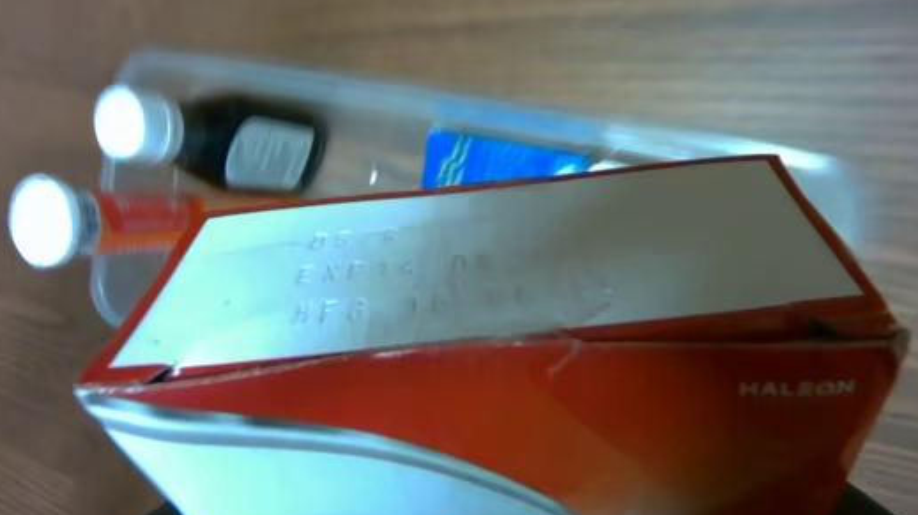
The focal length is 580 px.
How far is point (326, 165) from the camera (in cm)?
35.0
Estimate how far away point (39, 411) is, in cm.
43.2
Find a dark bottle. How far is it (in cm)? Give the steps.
Location: (244, 142)
Edges: (96, 128), (323, 151)
Size in the image = √((323 - 96)² + (151 - 128)²) = 228 px
Actual size ≈ 11.9 cm
Distance = focal length · actual size / size in the image = 580 · 11.9 / 228 = 30.3 cm
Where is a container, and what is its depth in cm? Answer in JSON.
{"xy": [386, 117], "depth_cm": 33.7}
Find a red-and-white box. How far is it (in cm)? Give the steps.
Location: (566, 363)
Edges: (97, 357), (902, 352)
Size in the image = √((902 - 97)² + (357 - 352)²) = 805 px
Actual size ≈ 7.2 cm
Distance = focal length · actual size / size in the image = 580 · 7.2 / 805 = 5.2 cm
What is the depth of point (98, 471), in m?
0.415
